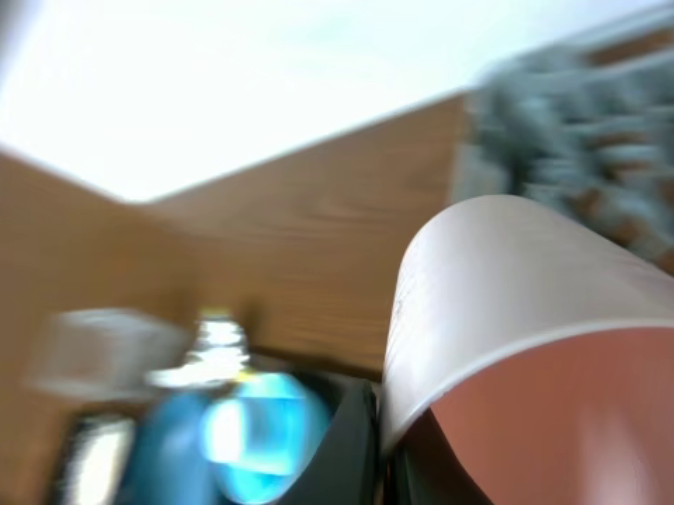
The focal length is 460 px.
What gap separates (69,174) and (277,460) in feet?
3.188

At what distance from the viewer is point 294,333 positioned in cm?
55.8

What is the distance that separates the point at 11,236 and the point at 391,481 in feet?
3.958

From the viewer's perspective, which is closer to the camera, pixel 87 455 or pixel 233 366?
pixel 233 366

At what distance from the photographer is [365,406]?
79 mm

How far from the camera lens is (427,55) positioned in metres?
0.454

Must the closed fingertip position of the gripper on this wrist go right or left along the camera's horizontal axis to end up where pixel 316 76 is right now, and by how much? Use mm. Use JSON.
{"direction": "left", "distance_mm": 29}

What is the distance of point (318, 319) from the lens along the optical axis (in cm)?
53.4

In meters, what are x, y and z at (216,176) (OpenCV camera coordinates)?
(-0.231, -0.149, 0.903)

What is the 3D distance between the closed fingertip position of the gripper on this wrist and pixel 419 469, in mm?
37

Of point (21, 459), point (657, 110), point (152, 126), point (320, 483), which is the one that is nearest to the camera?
point (320, 483)

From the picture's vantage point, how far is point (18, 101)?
81.4cm

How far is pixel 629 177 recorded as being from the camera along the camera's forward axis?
1.041 ft

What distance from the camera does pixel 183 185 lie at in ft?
3.290

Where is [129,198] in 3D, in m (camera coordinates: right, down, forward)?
(-0.518, -0.136, 1.180)

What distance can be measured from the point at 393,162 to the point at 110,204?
88.8 cm

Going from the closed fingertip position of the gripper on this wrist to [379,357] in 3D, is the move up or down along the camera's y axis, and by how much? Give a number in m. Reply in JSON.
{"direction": "down", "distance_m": 0.068}

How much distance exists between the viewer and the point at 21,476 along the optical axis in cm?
101.9

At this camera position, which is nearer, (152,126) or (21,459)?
(152,126)

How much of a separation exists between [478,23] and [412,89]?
4.64 inches

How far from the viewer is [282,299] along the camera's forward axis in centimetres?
59.8

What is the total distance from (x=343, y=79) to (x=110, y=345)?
589 millimetres

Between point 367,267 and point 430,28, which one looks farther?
point 367,267

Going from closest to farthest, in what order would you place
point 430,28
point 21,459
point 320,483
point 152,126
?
point 320,483 → point 430,28 → point 152,126 → point 21,459

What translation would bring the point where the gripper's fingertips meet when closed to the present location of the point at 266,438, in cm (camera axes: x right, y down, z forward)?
(-7.0, 13.4, 32.4)

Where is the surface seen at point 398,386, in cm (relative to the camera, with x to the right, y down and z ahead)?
(1.1, 2.4, 8.0)

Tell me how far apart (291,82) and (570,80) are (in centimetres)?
33.9
